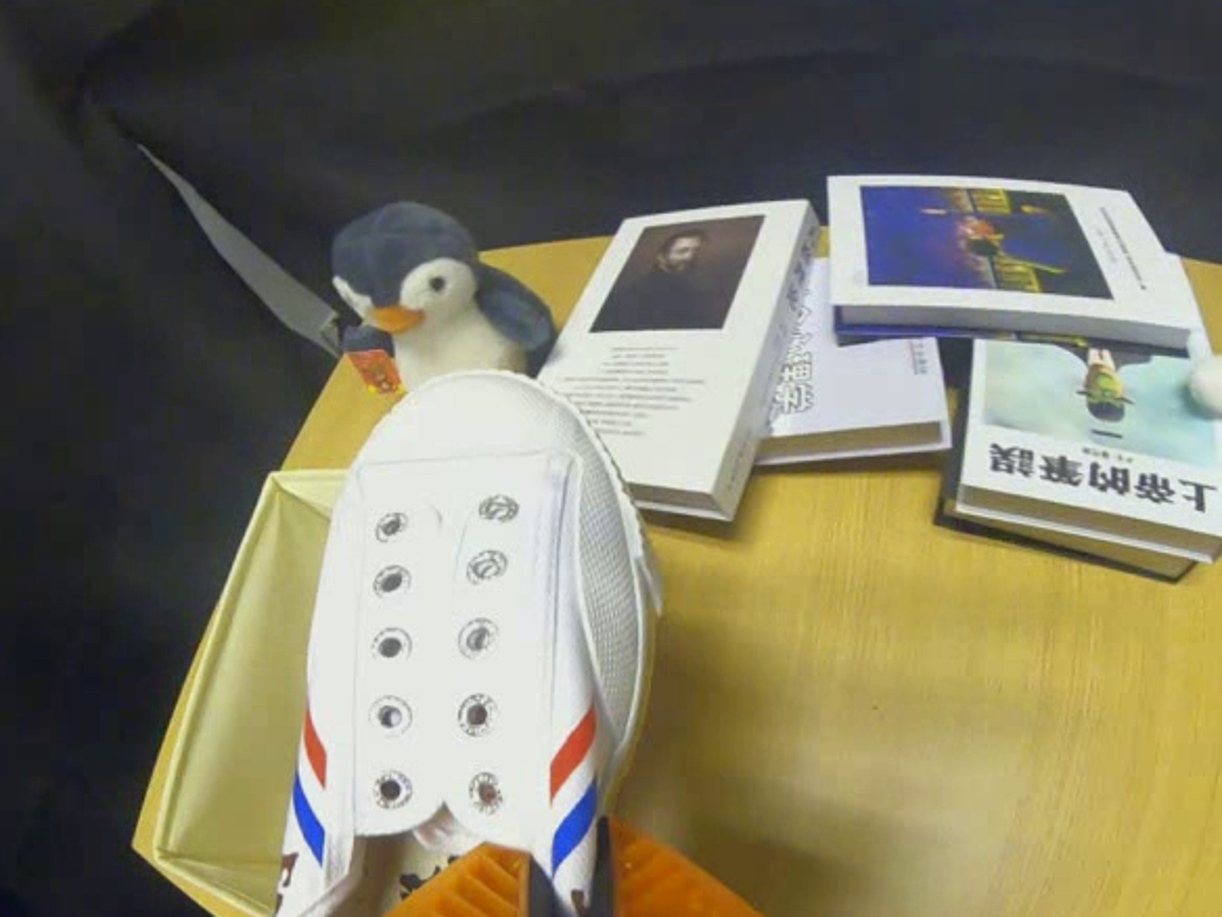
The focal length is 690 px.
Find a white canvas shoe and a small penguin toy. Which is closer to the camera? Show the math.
White canvas shoe: at (492, 591), depth ≈ 13.9 cm
Small penguin toy: at (455, 308), depth ≈ 42.5 cm
Compare the depths: 13.9 < 42.5
Closer: white canvas shoe
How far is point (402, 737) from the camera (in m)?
0.13
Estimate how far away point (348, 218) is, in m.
0.76
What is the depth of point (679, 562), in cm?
43.7
